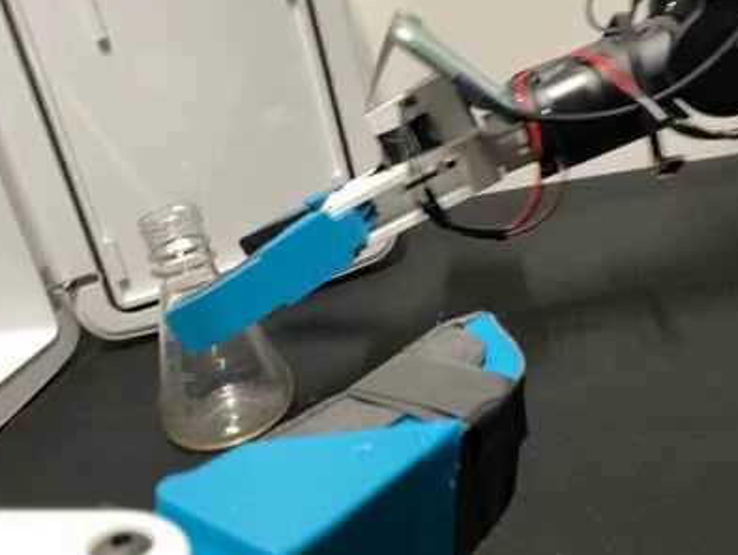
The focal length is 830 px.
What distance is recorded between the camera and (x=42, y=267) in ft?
2.060

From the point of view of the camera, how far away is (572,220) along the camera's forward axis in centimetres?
68.0

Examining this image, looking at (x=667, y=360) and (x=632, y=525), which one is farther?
(x=667, y=360)

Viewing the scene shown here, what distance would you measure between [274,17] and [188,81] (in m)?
0.078

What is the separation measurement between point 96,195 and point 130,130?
0.055 meters

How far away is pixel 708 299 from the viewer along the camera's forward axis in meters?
0.505

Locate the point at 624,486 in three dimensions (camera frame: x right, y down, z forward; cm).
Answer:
(10.9, 8.9, 36.6)

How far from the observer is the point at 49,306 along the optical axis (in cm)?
62.6

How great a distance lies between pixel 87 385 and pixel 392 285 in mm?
234

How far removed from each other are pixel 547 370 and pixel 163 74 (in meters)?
0.344

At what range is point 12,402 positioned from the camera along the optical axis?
0.571 metres

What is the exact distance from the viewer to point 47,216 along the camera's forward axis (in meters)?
0.614

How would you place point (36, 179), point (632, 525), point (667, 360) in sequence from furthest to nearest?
point (36, 179)
point (667, 360)
point (632, 525)

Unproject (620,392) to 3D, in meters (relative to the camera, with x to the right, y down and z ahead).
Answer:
(0.128, 0.058, 0.431)

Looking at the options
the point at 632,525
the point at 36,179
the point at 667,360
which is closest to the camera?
the point at 632,525

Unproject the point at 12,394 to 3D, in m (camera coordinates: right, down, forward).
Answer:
(-0.243, 0.079, 0.573)

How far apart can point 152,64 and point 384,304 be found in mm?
241

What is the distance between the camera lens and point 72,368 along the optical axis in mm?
636

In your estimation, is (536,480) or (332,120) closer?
(536,480)

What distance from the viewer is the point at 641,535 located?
0.337 m

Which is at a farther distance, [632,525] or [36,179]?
[36,179]

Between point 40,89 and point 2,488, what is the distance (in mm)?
272

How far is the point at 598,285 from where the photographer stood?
55.5 centimetres
